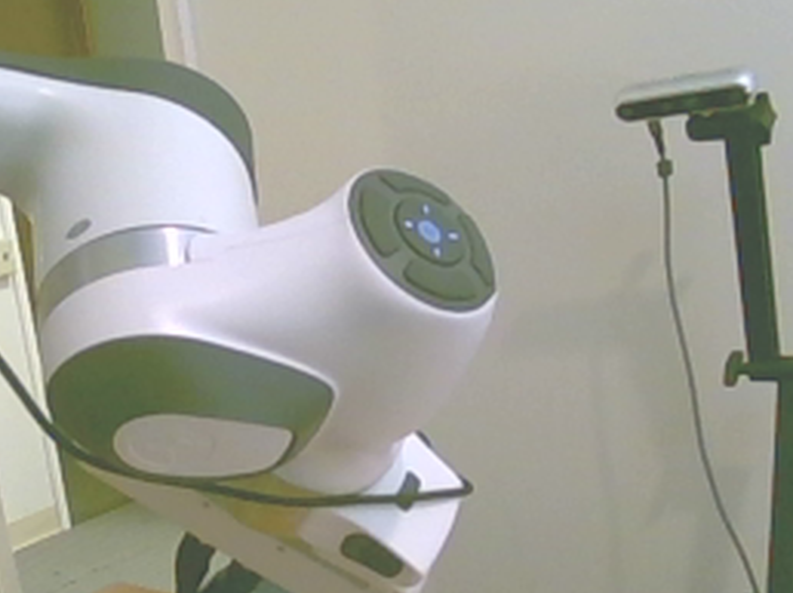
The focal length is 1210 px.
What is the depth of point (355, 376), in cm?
47.2
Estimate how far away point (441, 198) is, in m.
0.478
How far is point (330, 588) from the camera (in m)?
0.635
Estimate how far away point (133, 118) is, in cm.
48.9
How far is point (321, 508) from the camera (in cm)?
55.5
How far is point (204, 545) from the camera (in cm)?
66.9
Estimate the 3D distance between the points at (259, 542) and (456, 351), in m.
0.199
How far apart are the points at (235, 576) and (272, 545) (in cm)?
5.8
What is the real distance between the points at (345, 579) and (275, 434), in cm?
17.1
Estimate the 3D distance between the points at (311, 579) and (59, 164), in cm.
25.5
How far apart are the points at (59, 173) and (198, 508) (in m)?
0.206
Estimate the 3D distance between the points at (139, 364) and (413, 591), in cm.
21.8
